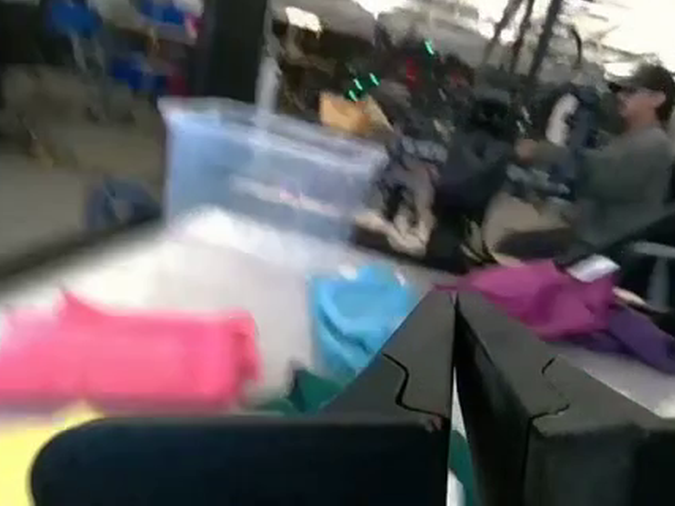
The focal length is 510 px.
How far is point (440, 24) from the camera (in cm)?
399.7
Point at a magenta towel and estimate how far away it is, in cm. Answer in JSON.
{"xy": [555, 302], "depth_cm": 59.7}
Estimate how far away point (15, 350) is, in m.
0.323
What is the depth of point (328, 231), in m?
0.604
